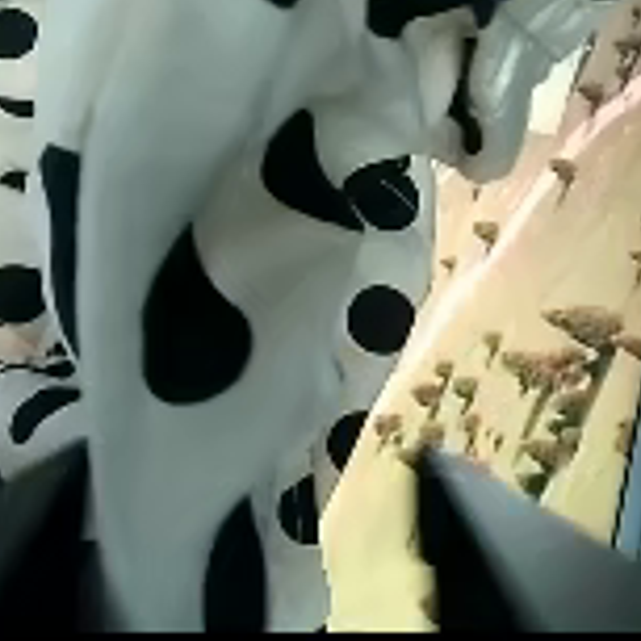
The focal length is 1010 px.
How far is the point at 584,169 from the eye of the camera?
1.461 feet

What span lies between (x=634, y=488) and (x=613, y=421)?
0.028 meters

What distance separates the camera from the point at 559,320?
0.427m

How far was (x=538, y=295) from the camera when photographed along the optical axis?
0.429m

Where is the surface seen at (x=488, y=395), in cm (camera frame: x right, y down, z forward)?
(6.8, 3.1, 41.7)

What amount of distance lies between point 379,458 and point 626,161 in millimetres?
172

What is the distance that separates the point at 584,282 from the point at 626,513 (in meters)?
0.096

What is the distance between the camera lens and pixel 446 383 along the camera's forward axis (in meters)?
0.417

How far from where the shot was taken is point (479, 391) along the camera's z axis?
417mm

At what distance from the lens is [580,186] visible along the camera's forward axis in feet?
1.454

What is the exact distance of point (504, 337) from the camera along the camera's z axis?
423 mm

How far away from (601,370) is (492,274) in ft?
0.194

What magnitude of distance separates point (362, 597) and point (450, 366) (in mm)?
99

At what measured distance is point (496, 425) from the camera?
0.414m

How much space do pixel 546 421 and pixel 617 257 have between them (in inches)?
3.09

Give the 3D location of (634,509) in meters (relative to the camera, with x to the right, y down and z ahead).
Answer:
(0.127, 0.076, 0.419)

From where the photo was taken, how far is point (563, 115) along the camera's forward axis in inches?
17.74

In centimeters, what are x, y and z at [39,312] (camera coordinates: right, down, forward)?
(-11.9, -0.3, 41.9)
